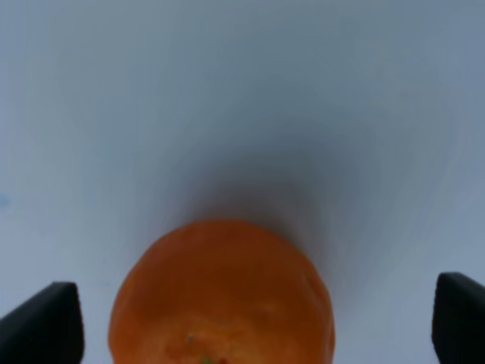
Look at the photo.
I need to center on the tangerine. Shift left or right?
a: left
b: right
a
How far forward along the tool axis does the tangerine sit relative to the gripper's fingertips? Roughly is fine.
1 cm
